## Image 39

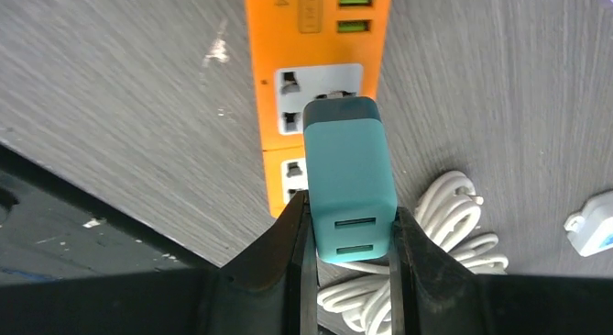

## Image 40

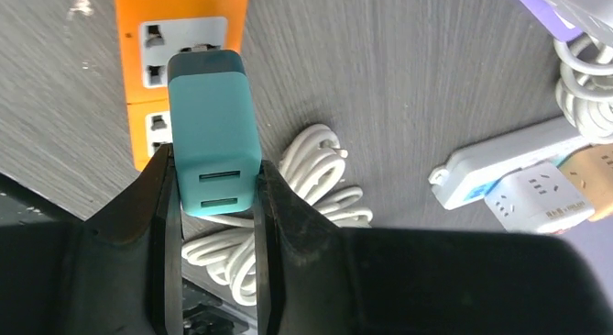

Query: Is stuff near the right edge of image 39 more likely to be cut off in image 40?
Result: No
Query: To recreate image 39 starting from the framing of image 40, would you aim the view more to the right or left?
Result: Left
